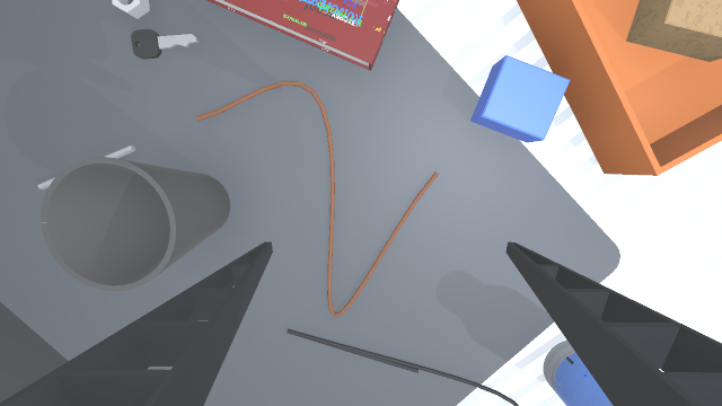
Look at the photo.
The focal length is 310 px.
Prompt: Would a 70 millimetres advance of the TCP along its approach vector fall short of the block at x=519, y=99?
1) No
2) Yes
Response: 2

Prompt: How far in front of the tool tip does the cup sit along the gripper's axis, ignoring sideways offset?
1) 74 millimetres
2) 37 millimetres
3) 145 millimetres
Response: 1

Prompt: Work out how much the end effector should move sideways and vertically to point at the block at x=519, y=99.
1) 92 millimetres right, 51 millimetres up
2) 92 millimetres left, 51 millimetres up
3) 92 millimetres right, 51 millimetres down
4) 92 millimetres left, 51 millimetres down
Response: 1

